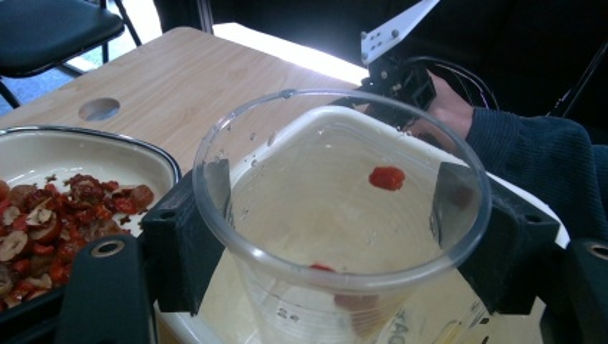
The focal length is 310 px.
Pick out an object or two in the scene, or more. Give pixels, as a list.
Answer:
- clear plastic cup [337, 215]

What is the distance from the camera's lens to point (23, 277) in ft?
0.485

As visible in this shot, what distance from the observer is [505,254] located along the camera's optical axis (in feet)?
0.236

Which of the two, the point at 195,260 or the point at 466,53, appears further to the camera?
the point at 466,53

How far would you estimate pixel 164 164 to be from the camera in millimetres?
190

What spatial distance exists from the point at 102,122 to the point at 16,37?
0.745 m

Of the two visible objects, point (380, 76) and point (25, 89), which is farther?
point (25, 89)

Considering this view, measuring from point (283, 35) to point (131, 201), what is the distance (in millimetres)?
1457

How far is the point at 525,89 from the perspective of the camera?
1.123 meters

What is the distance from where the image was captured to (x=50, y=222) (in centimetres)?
15.3

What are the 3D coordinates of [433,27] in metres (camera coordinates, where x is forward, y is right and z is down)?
(1.138, 0.477, -0.532)

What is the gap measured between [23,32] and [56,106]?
70.9cm

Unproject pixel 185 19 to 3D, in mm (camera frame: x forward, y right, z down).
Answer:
(1387, -531, -687)

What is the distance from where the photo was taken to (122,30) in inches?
38.91

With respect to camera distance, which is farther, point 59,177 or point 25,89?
point 25,89

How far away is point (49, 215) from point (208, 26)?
1.525 meters

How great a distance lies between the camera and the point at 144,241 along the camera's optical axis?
0.071 m

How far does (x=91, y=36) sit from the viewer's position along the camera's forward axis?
905 millimetres
